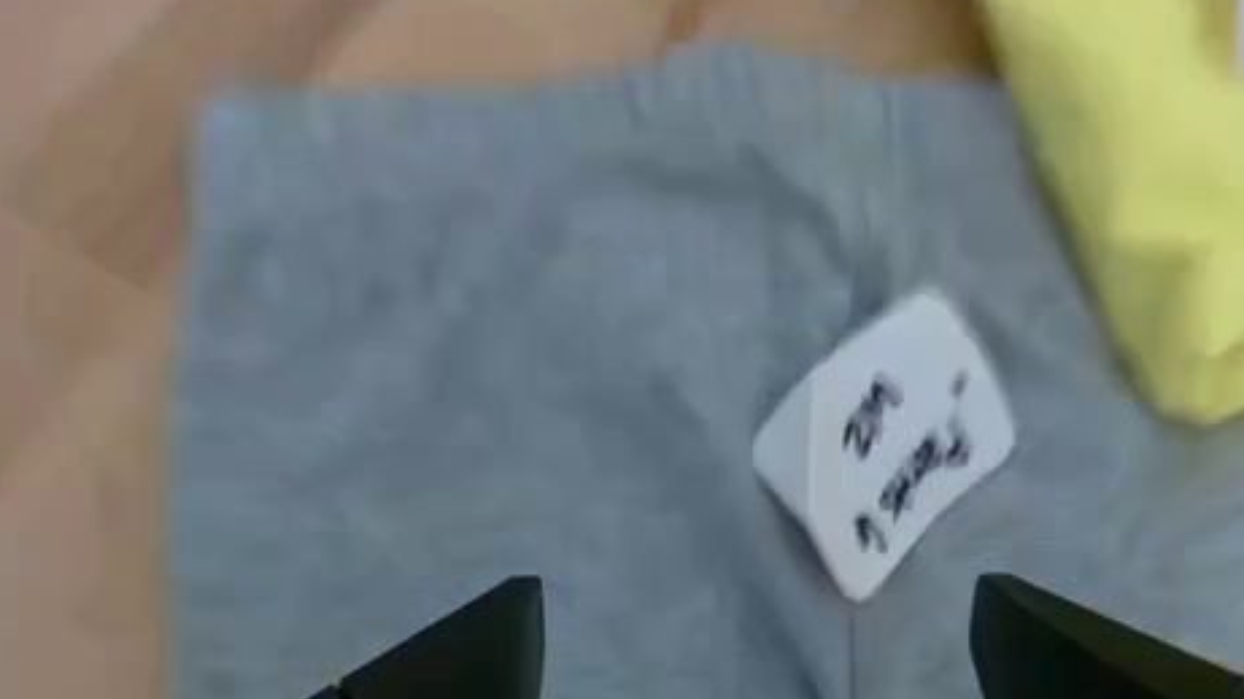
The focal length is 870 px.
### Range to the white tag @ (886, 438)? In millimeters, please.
About 147 millimeters.

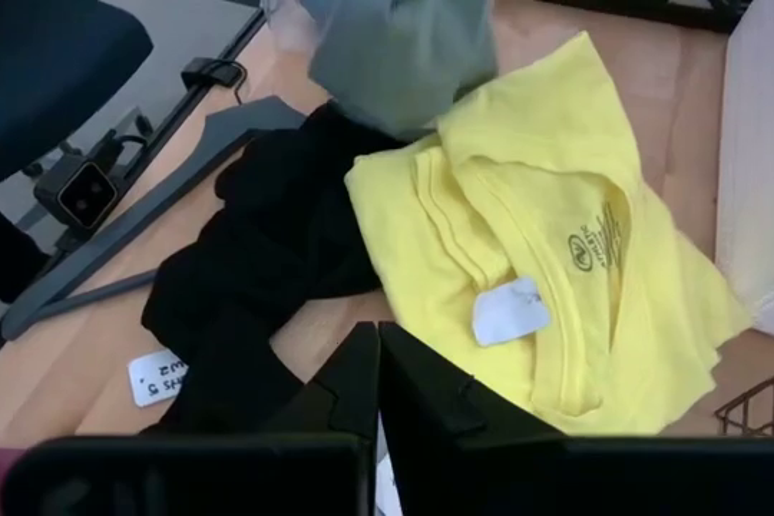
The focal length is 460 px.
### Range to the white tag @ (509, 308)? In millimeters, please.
About 295 millimeters.

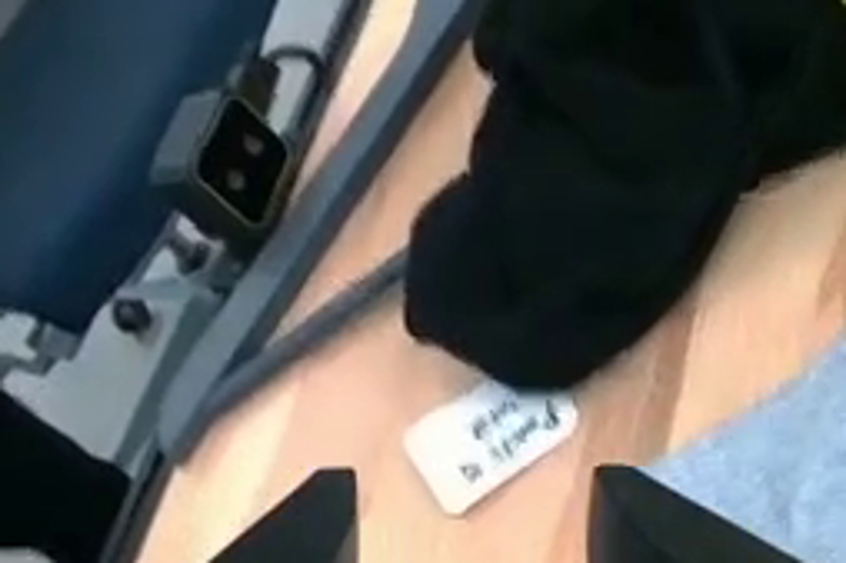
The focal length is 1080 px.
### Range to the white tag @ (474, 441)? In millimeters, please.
About 339 millimeters.

